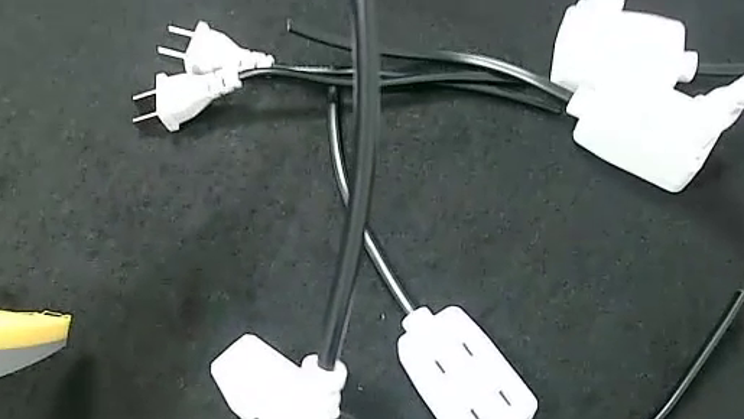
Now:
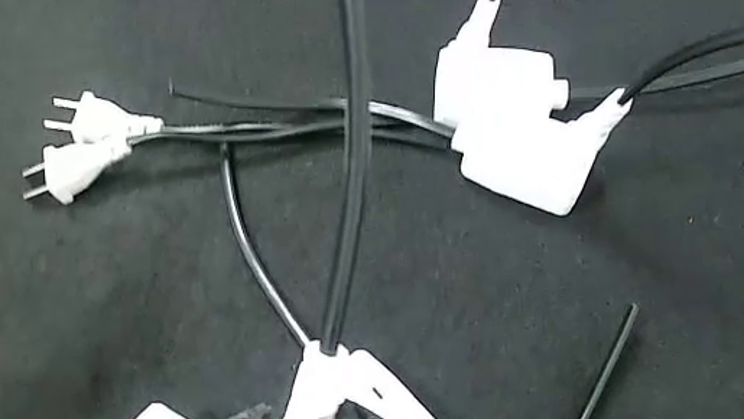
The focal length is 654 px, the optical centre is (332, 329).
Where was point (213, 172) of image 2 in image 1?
[319, 114]
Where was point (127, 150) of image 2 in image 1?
[238, 84]
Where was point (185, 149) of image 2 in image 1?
[293, 88]
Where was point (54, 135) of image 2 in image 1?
[166, 62]
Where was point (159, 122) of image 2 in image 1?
[270, 59]
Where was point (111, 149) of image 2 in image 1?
[222, 81]
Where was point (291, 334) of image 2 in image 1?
[382, 282]
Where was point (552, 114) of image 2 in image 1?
[677, 87]
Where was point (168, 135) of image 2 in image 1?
[278, 72]
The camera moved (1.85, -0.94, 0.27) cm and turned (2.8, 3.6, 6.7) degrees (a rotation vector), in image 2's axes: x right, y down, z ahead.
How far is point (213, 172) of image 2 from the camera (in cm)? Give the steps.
Match in image 1: (319, 114)
Lens distortion: small
Corrected for the turn = (319, 114) rotated by (-2.8, -3.6, -6.7) degrees = (255, 153)
Disparity in x = 255 - 213 = 42 px
Pixels from centre = 255 - 332 = -77 px
Depth = (focal length * move right - pixels from centre * move ahead) / disparity = (654 * 1.85 - (-77) * 0.27) / 42 = (1209.9 - (-20.79)) / 42 = 1230.69 / 42 = 29.3 cm
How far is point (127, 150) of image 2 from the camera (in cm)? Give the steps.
Match in image 1: (238, 84)
Lens distortion: small
Corrected for the turn = (238, 84) rotated by (-2.8, -3.6, -6.7) degrees = (171, 132)
Disparity in x = 171 - 127 = 44 px
Pixels from centre = 171 - 332 = -161 px
Depth = (focal length * move right - pixels from centre * move ahead) / disparity = (654 * 1.85 - (-161) * 0.27) / 44 = (1209.9 - (-43.47)) / 44 = 1253.37 / 44 = 28.5 cm
